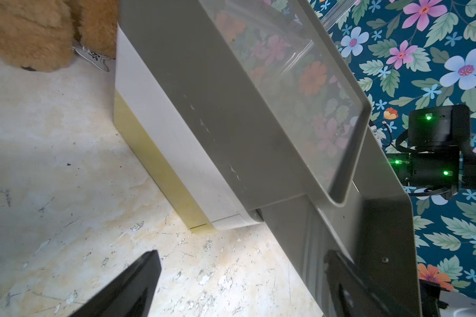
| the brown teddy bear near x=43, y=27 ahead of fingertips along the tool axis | 15.5 centimeters. |
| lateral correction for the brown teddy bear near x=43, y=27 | Left. |
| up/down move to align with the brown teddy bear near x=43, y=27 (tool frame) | 12.1 centimeters up. |
